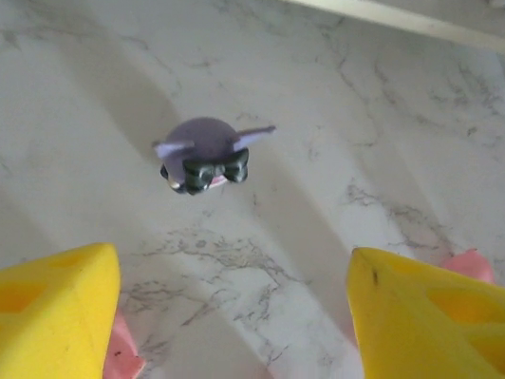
(1) Sideways, where's the dark purple-and-white figurine at pixel (204,155) compared to the fingertips?
Solution: 14 mm to the left.
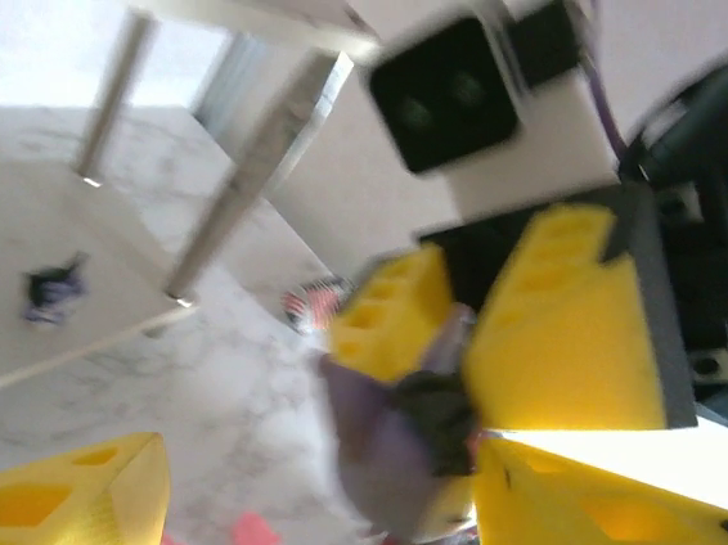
(2) Sideways, where's the silver shelf leg at pixel (139,26) compared to the fingertips?
Solution: 150 mm to the left.
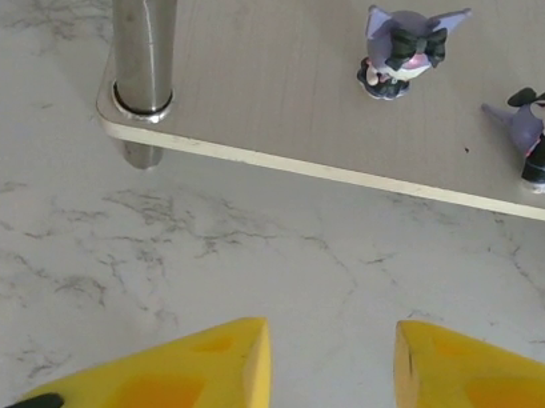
(3) Sideways, where's the purple figurine at pixel (543,130) compared to the fingertips?
Solution: 114 mm to the right.
